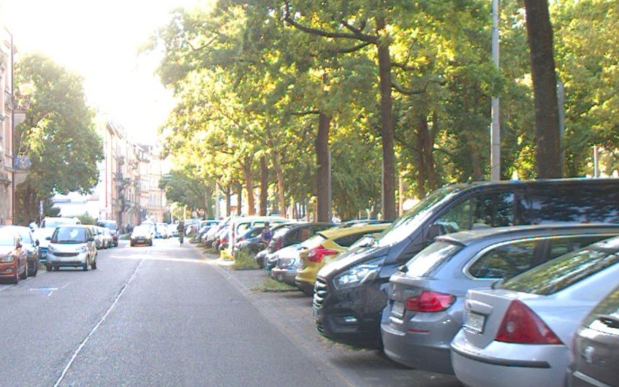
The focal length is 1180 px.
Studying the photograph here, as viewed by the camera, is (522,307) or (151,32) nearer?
(522,307)

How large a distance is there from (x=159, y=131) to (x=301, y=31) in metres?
38.5

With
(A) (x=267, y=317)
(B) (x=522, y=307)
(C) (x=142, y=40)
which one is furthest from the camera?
(C) (x=142, y=40)

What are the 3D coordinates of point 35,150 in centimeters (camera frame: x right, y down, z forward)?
(-1777, -267, 7558)

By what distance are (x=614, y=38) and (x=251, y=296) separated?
1217cm

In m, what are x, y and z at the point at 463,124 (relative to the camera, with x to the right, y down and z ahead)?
(6.54, -2.81, 51.36)

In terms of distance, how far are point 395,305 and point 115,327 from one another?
786 centimetres

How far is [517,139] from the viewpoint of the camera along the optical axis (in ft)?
167

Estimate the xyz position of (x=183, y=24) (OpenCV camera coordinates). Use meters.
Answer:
(-4.46, -5.66, 41.44)

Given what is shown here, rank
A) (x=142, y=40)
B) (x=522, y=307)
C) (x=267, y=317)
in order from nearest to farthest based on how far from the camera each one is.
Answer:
(x=522, y=307), (x=267, y=317), (x=142, y=40)

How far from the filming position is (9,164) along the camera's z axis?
70941mm

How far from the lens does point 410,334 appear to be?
10.6 meters

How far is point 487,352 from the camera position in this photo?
8.35 metres

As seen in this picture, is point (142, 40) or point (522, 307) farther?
point (142, 40)

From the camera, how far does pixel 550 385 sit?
7972mm

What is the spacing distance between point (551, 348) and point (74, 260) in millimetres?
33846

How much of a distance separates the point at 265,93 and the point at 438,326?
115 feet

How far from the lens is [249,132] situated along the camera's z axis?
5313 cm

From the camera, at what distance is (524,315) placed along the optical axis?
320 inches

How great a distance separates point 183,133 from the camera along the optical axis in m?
64.0

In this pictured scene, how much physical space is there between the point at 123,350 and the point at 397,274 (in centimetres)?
482

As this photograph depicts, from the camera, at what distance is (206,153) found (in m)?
77.5
